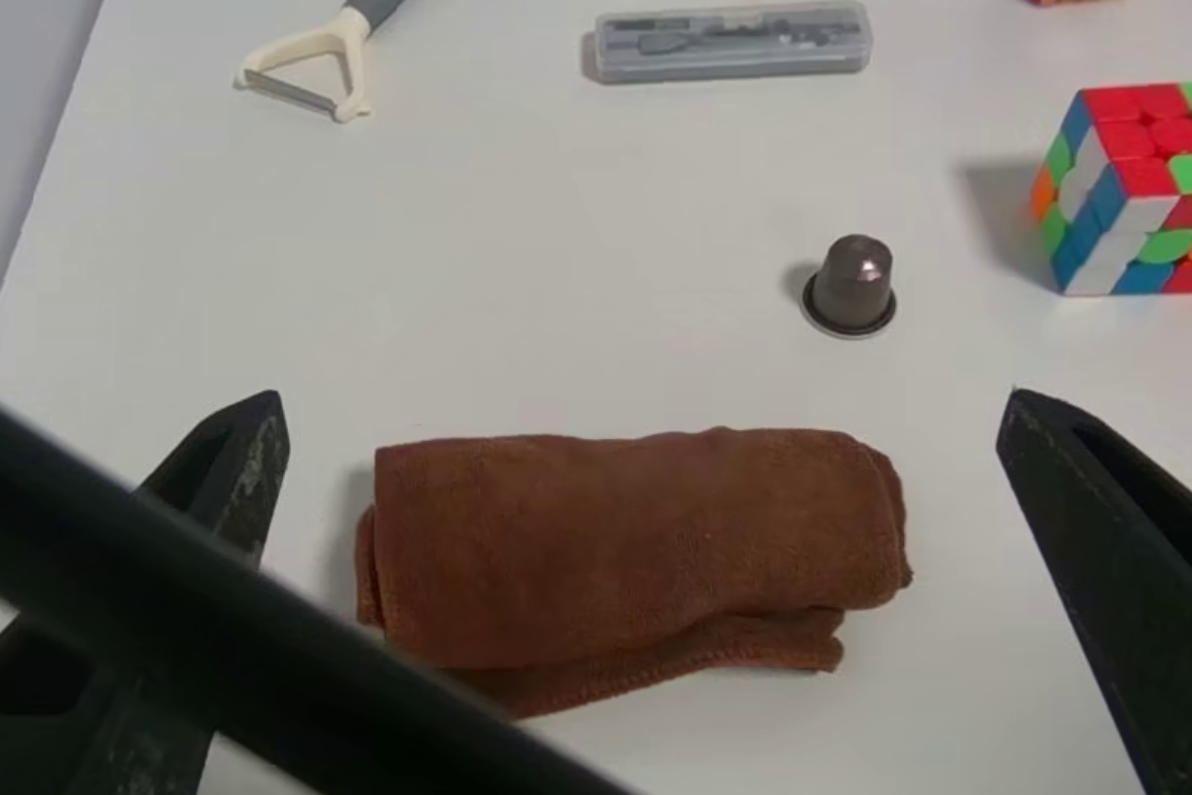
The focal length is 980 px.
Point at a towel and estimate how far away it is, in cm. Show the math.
Location: (626, 553)
Edge pixels: (356, 583), (908, 560)
Size in the image = √((908 - 356)² + (583 - 560)²) = 552 px
True size ≈ 16.4 cm
Distance = focal length × true size / size in the image = 980 × 16.4 / 552 = 29.1 cm
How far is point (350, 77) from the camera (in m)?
0.459
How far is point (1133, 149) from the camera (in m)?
0.338
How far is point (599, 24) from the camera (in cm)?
45.9
